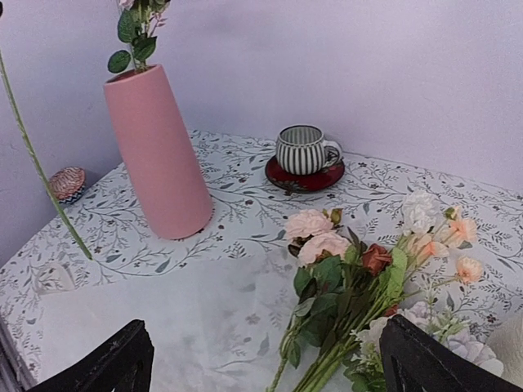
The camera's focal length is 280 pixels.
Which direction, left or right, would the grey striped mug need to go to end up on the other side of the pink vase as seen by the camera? Left.
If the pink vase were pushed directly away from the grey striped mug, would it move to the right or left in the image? Left.
